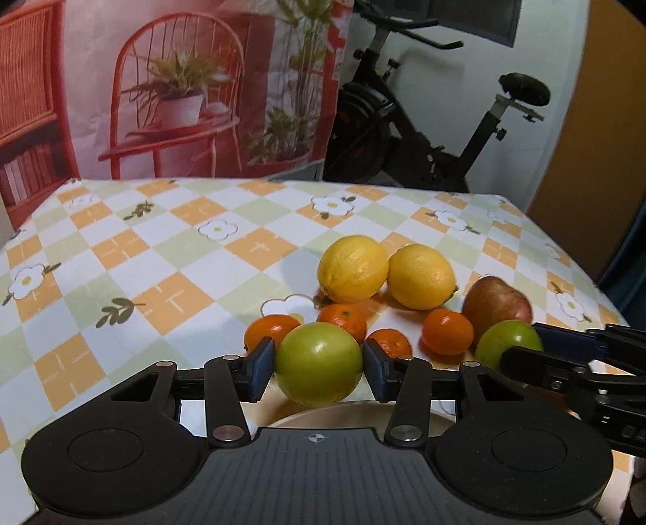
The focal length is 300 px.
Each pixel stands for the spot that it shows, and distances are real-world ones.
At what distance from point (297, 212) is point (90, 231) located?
26.7 centimetres

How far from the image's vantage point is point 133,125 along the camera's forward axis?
0.598 metres

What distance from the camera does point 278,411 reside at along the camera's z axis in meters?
0.181

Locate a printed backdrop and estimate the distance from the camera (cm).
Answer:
[182,89], 64.4 cm

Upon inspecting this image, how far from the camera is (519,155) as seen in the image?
3.534 ft

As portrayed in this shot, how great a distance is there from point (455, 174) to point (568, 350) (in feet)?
3.666

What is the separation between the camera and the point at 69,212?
0.317 meters

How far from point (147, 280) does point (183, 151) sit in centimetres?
66.7

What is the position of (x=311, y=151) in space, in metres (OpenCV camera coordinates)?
(-0.023, -0.523, 1.228)

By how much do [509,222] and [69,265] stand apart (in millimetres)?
653

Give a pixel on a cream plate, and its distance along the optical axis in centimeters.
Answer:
(323, 416), 14.9 centimeters

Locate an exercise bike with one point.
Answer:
(408, 153)

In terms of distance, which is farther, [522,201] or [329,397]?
[522,201]

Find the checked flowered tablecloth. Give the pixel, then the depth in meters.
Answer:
(162,258), 0.275 meters

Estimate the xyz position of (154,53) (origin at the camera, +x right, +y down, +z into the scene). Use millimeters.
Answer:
(-402, -541, 513)

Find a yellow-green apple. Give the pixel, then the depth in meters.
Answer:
[319, 364], 0.132 meters

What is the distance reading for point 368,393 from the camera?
0.198 meters

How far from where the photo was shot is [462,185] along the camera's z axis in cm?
110.4

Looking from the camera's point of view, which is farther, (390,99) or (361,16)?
(390,99)

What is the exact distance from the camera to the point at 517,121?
1006 millimetres

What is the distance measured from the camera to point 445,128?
1237 millimetres

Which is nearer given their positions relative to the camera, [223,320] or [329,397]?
[329,397]

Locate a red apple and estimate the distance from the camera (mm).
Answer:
(497, 307), 206 mm
